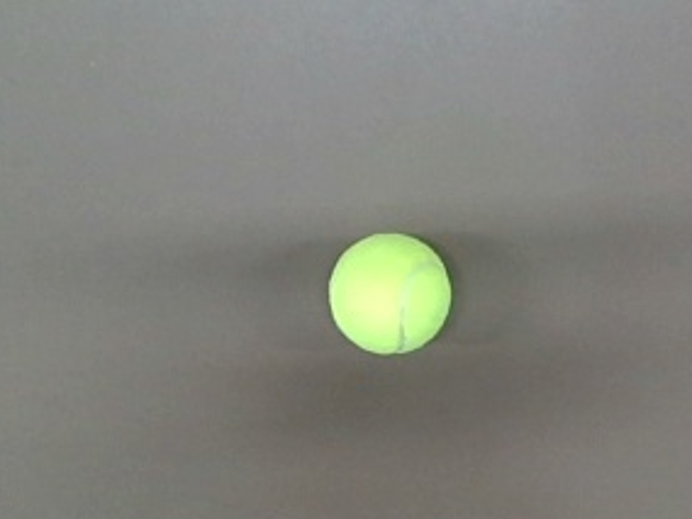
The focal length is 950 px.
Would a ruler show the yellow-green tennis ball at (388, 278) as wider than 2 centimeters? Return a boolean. True
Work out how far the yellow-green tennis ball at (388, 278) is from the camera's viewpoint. 46.9 centimeters
